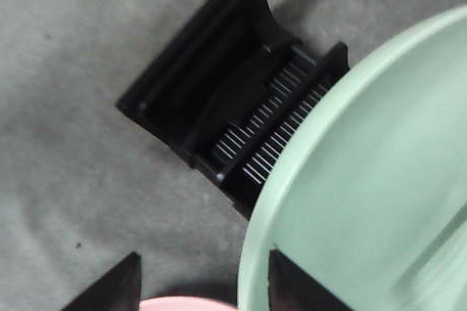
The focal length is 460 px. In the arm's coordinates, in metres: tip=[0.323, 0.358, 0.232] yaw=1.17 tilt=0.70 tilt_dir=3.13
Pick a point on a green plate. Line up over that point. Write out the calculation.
Green plate: pixel (390, 197)
Spot straight below the gripper: (237, 270)
Offset right in the image ≈ 0.057 m
Offset up in the image ≈ 0.036 m
Image right, in the arm's axes = (cos(yaw), sin(yaw)) = (cos(1.17), sin(1.17)) = (0.390, 0.921)
Image up, in the arm's axes = (-sin(yaw), cos(yaw)) = (-0.921, 0.390)
Move = offset right × image right + offset up × image up = 0.057 × (0.390, 0.921) + 0.036 × (-0.921, 0.390) = (-0.011, 0.067) m
Target = tip + move = (0.323, 0.358) + (-0.011, 0.067) = (0.312, 0.425) m
Distance to move = √((-0.011)² + 0.067²) = 0.068 m
Lined up to begin with (within 0.02 m)? 0.068 ≥ 0.02, so no
